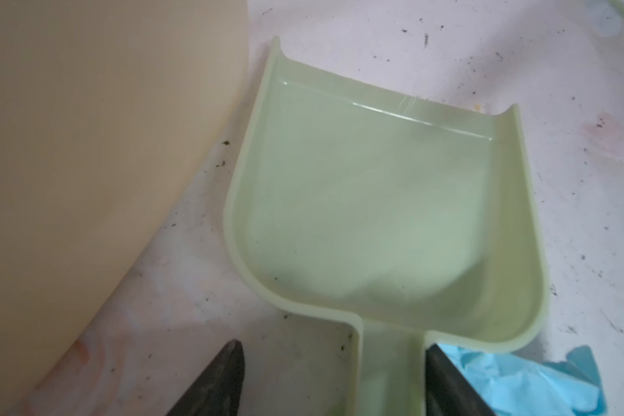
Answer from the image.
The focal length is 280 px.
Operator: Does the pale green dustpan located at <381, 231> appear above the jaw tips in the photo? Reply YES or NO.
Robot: YES
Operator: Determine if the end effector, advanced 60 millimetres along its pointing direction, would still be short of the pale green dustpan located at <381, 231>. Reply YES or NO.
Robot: NO
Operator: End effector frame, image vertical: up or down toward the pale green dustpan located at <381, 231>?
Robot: up
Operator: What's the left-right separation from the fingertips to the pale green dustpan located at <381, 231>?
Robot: right: 23 millimetres
